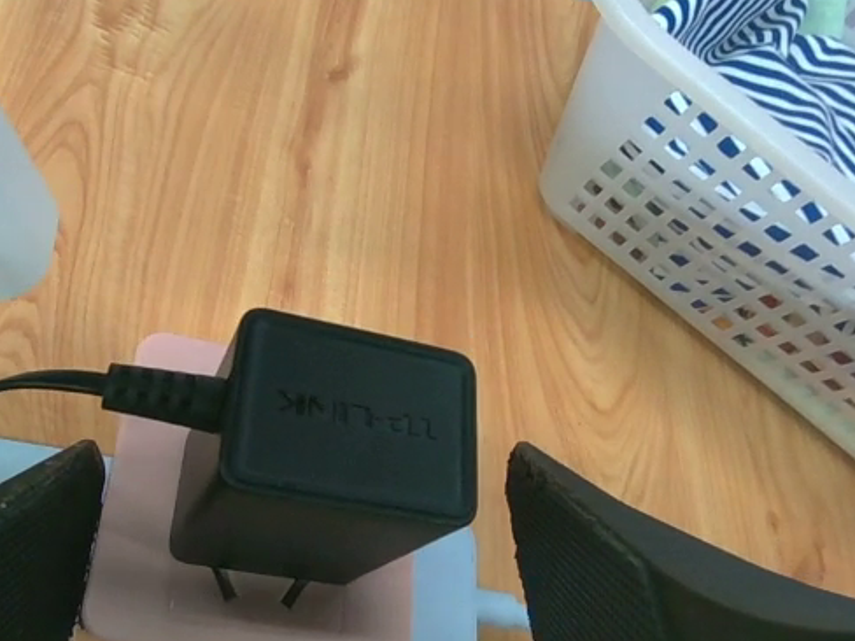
Which way is the pink socket block seen at [162, 633] from the gripper, left or right? Answer: Left, no doubt.
from the fingertips, is the black adapter seen at [332, 478] under 0.15 meters away Answer: Yes.
